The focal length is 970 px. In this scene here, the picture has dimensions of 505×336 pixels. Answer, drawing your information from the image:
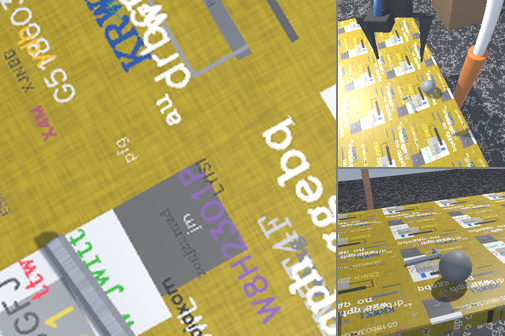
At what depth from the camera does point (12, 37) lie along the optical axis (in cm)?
39.4

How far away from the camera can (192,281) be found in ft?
1.257

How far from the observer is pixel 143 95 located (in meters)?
0.391

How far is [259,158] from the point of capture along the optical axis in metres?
0.389

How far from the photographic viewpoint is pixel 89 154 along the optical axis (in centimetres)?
38.8
